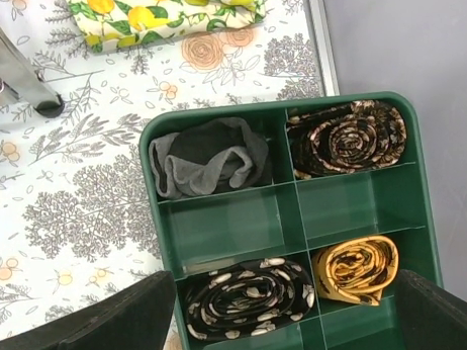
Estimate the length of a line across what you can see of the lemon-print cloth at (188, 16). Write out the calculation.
Actual size ~ 16.4 cm
Opposite edges: (74, 16), (263, 16)
Apparent size = 263 - 74 = 189 px
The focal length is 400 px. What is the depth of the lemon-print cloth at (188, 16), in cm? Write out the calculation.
Depth = focal length * actual size / apparent size = 400 * 16.4 / 189 = 34.7 cm
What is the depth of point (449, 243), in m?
0.348
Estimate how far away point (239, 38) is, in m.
0.386
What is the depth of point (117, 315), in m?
0.100
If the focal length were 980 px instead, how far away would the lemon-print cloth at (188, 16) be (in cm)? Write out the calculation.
Depth = focal length * actual size / apparent size = 980 * 16.4 / 189 = 85.0 cm
